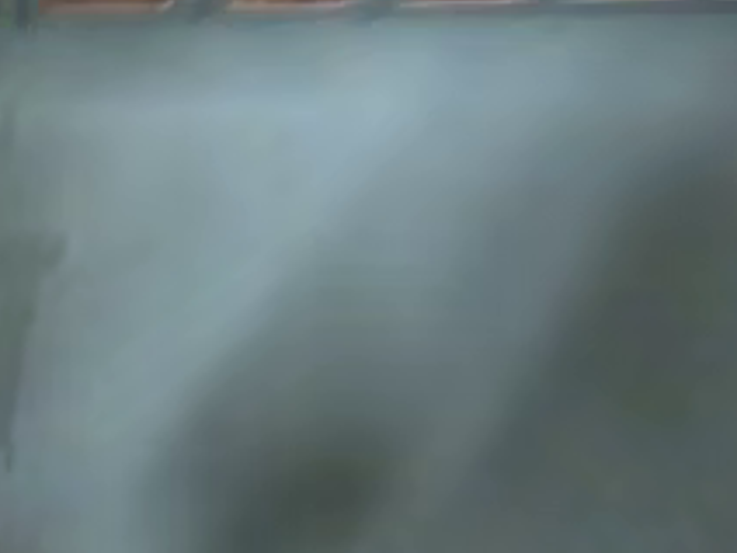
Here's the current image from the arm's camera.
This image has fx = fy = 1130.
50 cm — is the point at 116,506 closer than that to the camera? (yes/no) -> yes
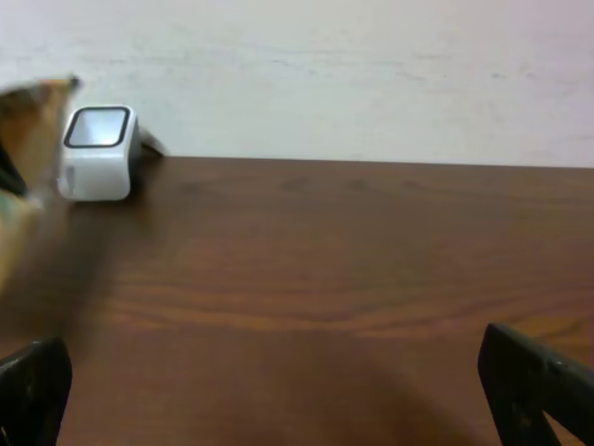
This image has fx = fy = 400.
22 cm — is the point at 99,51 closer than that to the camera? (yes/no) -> no
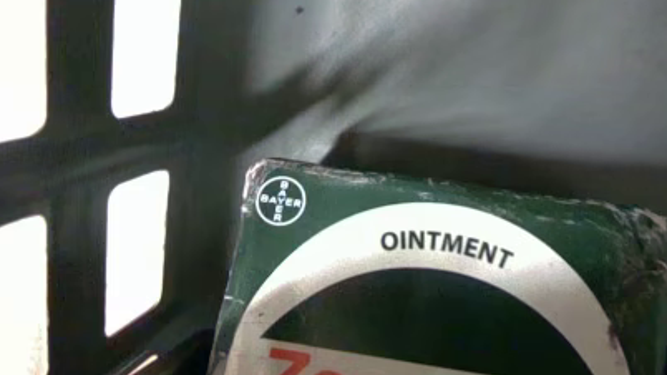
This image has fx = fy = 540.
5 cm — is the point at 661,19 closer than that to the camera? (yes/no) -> no
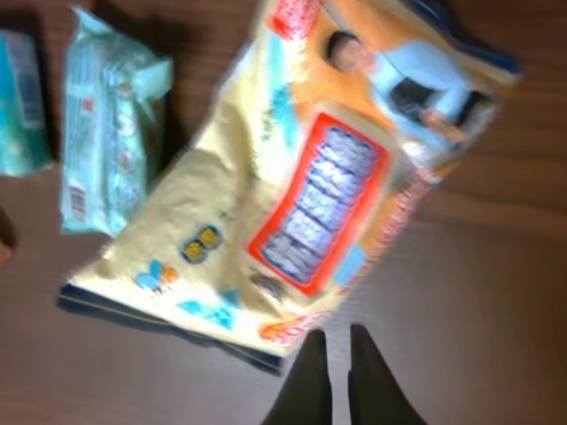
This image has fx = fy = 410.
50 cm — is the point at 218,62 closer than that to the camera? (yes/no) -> yes
